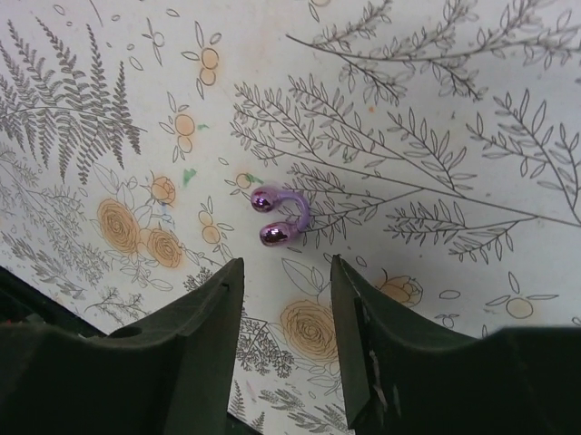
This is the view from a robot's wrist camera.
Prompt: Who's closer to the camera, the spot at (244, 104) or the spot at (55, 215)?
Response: the spot at (244, 104)

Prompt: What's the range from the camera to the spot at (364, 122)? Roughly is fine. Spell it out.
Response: one hundred forty-two millimetres

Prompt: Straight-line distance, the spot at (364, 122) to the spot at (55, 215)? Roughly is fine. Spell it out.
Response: two hundred forty-eight millimetres

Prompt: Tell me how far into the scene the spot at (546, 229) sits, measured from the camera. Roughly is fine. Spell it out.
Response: one hundred twenty-six millimetres

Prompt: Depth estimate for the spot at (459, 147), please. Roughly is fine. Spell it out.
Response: one hundred thirty millimetres

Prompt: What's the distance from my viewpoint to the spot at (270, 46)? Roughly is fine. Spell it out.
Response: one hundred forty-nine millimetres

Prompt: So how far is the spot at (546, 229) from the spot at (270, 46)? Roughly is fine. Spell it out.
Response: one hundred twenty-eight millimetres

